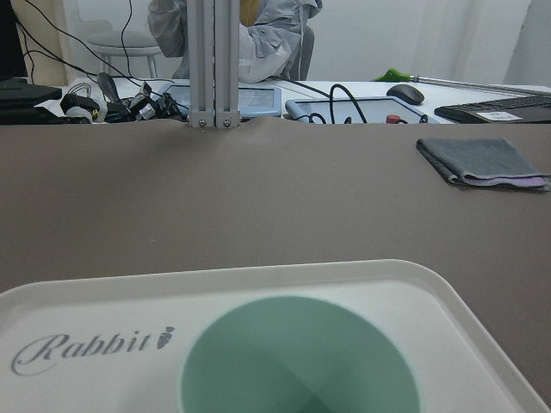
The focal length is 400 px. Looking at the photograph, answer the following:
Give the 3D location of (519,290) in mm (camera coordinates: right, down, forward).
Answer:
(184, 62, 301)

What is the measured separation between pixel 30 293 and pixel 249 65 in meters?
1.039

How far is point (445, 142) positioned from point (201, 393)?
0.481 metres

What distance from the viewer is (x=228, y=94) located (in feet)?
1.743

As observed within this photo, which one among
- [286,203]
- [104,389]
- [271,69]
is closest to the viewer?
[104,389]

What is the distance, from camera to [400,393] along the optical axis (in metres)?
0.145

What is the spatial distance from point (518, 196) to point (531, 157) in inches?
5.39

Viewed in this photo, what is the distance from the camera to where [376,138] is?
0.558m

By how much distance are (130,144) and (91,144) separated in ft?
0.147

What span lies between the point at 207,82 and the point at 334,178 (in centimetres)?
21.3

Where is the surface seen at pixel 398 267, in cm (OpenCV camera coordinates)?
(9.2, 4.4, 30.3)

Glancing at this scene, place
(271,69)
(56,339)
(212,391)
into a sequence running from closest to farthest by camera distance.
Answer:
1. (212,391)
2. (56,339)
3. (271,69)

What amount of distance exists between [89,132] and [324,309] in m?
0.455

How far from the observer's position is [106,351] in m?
0.232

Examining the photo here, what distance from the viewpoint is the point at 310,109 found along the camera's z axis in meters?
0.904

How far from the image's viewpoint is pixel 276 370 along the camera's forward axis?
7.16 inches

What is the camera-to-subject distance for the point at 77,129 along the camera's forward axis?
52.4 cm

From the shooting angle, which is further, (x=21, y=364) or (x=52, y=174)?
(x=52, y=174)

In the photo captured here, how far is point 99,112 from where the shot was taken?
71.0cm

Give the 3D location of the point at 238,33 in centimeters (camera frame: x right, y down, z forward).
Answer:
(-4.7, -21.6, 49.2)

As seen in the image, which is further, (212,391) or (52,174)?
(52,174)

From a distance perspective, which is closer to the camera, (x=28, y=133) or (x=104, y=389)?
(x=104, y=389)

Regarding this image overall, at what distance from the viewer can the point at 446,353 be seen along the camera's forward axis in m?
0.246
